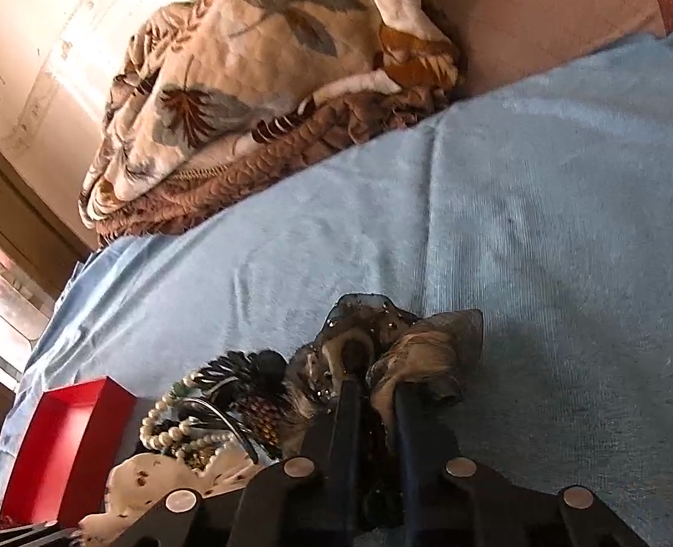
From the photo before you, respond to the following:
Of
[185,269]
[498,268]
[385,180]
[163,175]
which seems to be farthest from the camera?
[163,175]

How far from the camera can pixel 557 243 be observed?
6.71 inches

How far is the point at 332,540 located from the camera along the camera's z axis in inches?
2.43

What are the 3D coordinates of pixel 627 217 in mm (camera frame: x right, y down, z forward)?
(147, -31, 151)

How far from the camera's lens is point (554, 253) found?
16.8 cm

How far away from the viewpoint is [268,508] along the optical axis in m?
0.064

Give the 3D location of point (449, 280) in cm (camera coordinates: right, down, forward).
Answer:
(6.0, 0.4, 19.8)

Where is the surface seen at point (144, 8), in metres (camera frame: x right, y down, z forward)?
(-0.443, -0.592, 0.621)

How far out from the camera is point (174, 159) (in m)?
0.452

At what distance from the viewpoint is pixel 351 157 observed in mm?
387

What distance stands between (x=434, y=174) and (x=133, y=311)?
403 mm

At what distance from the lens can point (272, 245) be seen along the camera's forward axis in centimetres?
34.2

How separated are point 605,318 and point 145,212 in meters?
0.674

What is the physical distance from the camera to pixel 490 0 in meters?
0.294

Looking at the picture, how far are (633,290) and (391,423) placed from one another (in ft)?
0.397

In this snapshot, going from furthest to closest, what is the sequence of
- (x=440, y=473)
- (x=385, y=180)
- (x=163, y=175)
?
(x=163, y=175)
(x=385, y=180)
(x=440, y=473)

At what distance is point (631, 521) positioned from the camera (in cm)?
7.6

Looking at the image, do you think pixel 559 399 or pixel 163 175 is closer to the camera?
pixel 559 399

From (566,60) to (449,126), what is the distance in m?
0.164

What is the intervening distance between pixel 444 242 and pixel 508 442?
12.7cm

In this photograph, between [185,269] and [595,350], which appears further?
[185,269]

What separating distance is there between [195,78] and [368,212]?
0.273 m

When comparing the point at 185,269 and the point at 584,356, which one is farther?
the point at 185,269
